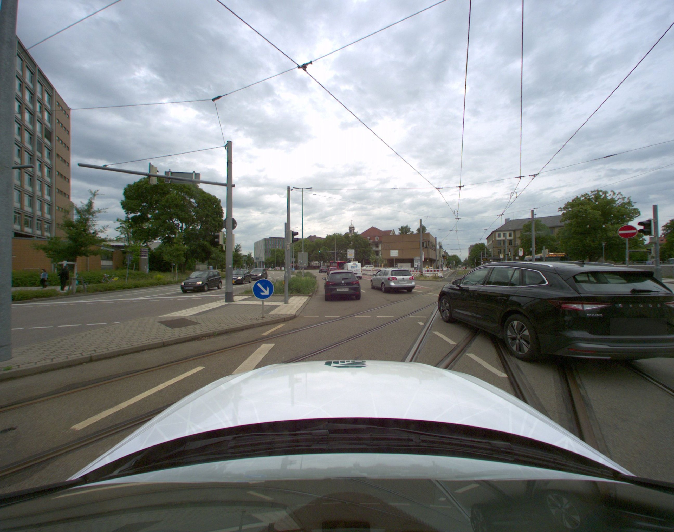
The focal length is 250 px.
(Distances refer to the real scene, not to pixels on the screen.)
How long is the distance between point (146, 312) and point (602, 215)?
97.9 metres

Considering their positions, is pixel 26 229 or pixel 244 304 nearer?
pixel 244 304

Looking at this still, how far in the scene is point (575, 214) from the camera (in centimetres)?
6793

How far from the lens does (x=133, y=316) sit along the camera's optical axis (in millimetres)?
8713

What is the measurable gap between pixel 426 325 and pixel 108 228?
78.7ft

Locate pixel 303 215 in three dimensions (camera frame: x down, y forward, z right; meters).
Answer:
(-6.52, 33.97, -5.19)

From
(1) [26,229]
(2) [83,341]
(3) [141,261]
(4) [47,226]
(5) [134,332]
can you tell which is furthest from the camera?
(4) [47,226]

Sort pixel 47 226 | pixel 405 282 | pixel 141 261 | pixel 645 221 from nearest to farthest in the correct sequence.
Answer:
1. pixel 645 221
2. pixel 405 282
3. pixel 141 261
4. pixel 47 226

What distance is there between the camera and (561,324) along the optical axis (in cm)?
336

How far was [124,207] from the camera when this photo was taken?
47048 millimetres

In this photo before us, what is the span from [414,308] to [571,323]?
6.00m

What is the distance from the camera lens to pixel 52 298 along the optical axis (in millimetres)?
15743

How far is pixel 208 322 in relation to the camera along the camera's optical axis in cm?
679

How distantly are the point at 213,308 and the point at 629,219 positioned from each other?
96.1 metres

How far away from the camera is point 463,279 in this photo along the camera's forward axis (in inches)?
237

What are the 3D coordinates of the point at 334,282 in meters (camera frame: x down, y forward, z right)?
(0.79, 11.23, -0.33)

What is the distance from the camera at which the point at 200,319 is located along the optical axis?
7313 millimetres

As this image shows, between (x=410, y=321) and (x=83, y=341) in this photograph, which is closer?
(x=83, y=341)

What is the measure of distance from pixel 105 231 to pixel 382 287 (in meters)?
21.2

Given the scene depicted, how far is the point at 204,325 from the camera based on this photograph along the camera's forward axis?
21.0ft

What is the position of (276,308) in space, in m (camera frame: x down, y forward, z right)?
(1.71, 9.96, -2.59)

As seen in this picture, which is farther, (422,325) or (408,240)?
(408,240)

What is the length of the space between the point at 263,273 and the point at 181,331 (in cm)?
2900
